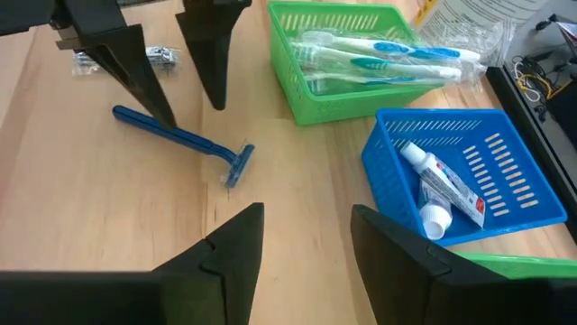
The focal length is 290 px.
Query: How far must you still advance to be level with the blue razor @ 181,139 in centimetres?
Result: 12.3 cm
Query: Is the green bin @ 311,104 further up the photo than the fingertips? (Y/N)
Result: Y
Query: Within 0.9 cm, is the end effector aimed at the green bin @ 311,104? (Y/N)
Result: N
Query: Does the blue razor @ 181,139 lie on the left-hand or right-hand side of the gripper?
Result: left
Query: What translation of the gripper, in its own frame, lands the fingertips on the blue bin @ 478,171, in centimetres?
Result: right: 18.8 cm / down: 5.8 cm / forward: 18.4 cm
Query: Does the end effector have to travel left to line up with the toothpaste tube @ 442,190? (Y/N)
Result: N
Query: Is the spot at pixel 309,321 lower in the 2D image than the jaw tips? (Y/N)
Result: Y
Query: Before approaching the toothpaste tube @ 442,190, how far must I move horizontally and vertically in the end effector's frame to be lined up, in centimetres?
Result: right: 13.7 cm / down: 6.5 cm
